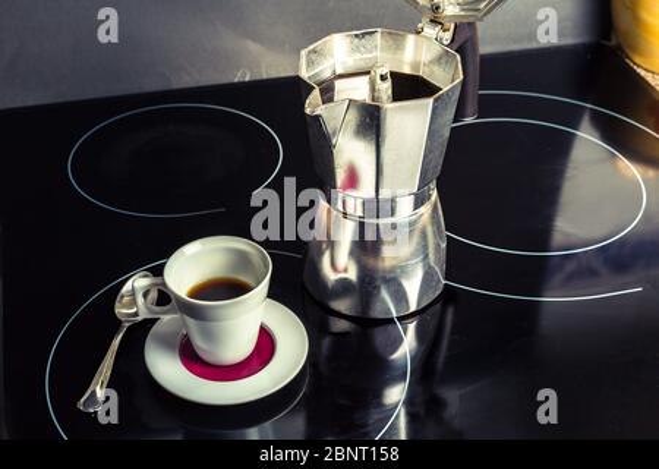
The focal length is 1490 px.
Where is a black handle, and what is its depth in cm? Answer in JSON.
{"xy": [469, 69], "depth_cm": 106.4}
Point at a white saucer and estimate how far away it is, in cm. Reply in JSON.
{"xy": [229, 390], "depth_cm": 91.5}
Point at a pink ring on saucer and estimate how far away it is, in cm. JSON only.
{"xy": [229, 370], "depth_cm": 92.7}
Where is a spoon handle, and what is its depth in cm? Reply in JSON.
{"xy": [101, 375], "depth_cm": 92.8}
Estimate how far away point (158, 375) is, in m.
0.923
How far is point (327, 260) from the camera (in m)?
0.971
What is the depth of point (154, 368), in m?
0.928
